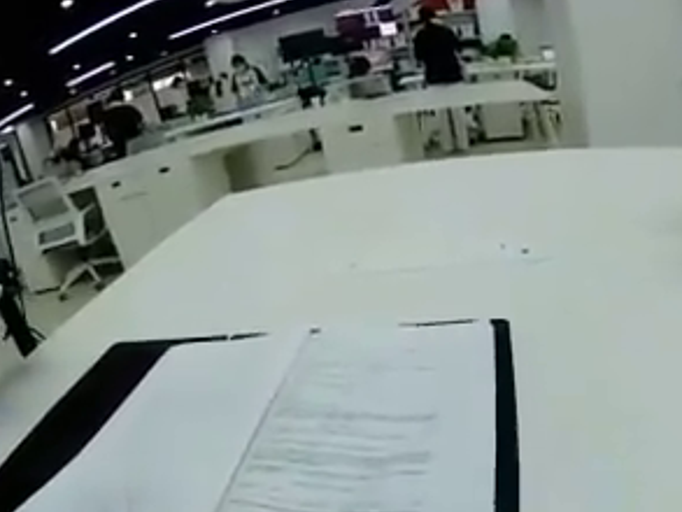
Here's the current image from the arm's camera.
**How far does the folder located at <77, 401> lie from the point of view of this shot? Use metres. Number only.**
0.49

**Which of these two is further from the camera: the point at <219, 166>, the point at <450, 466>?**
point at <219, 166>

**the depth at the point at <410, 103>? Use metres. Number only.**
2.64

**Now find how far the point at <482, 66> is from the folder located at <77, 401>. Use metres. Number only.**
5.12

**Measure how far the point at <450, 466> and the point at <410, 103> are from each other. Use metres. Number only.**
2.56

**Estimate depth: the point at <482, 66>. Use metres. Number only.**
4.76

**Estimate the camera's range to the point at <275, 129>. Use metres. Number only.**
2.74

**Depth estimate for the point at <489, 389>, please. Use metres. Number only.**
0.36

